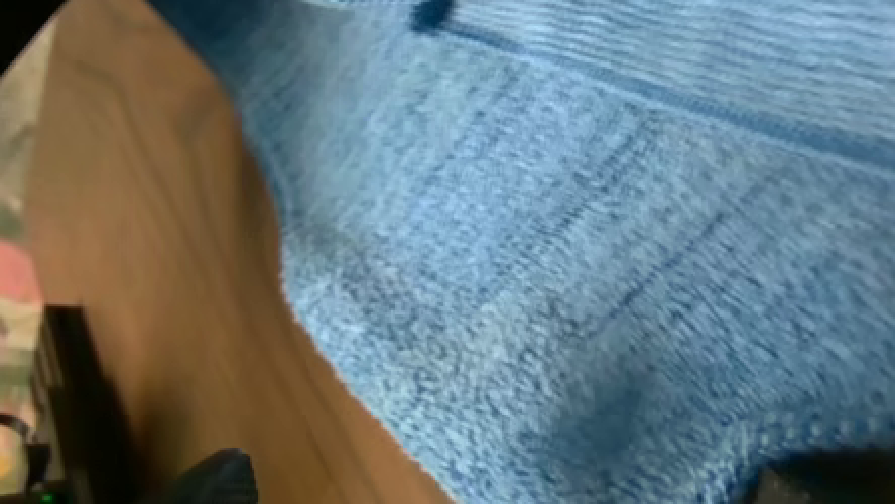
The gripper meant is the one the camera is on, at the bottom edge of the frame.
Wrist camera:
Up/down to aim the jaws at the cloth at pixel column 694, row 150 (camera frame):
up
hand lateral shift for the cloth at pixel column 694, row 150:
3 cm right
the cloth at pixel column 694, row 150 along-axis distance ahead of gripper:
3 cm
